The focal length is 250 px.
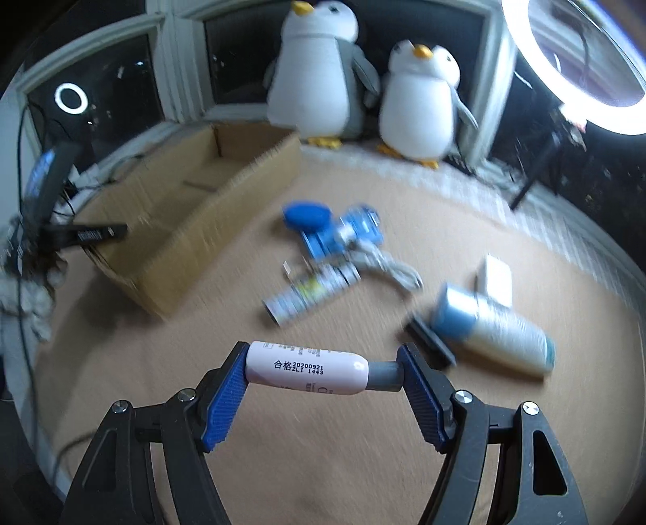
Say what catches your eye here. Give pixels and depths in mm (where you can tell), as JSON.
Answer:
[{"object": "ring light", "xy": [582, 65]}, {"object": "blue round lid", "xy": [305, 213], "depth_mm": 240}, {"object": "white cord", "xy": [393, 268]}, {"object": "white block", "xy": [498, 282], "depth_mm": 190}, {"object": "grey cap", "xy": [384, 376], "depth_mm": 98}, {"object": "printed tube", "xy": [311, 292], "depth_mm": 197}]

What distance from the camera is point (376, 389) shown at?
99 mm

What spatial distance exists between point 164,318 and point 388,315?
190 mm

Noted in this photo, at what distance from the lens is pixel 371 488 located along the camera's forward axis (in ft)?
0.39

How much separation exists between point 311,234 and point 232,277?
8.7cm

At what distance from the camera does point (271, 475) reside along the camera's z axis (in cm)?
12.5

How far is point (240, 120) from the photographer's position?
48.3 centimetres

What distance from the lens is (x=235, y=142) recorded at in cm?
31.5

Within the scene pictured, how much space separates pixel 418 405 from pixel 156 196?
0.37 meters

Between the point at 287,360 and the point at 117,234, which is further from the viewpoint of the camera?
the point at 117,234

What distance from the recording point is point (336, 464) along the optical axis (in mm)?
131

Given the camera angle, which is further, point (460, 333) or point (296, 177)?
point (296, 177)

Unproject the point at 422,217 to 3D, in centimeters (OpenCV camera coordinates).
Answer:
(11.5, -7.3, 27.0)

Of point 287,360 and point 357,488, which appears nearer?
point 287,360

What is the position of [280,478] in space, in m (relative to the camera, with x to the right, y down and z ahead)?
(-0.029, 0.131, 0.123)

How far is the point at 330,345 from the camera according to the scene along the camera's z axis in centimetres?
18.2

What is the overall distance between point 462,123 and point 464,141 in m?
0.04

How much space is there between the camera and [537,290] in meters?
0.21
